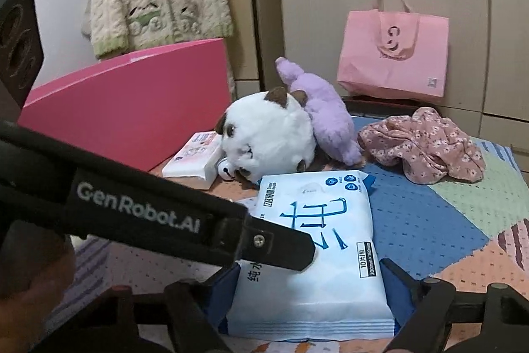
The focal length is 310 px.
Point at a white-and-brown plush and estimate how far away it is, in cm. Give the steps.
Pixel: (265, 131)
Edges: (222, 145), (311, 125)
Size in the image = √((311 - 222)² + (145 - 125)²) = 91 px
True size ≈ 6.9 cm
Depth = focal length · true size / size in the image = 310 · 6.9 / 91 = 23.5 cm
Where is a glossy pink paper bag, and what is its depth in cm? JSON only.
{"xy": [394, 55], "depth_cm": 80.0}
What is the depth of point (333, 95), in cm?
26.6
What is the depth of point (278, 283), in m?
0.131
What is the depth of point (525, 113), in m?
0.831
